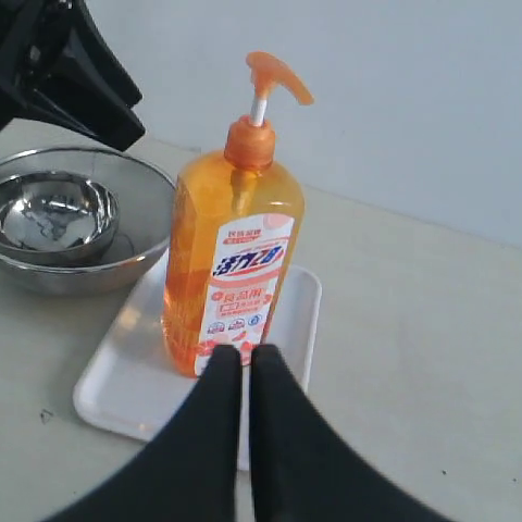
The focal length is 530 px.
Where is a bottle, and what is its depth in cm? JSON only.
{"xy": [239, 201], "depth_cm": 38.2}
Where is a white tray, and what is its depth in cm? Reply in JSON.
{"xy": [131, 390], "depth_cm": 47.9}
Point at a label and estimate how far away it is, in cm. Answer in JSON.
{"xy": [253, 241], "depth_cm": 40.4}
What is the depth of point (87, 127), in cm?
34.3
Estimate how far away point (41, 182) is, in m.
0.593
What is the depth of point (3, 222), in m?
0.552
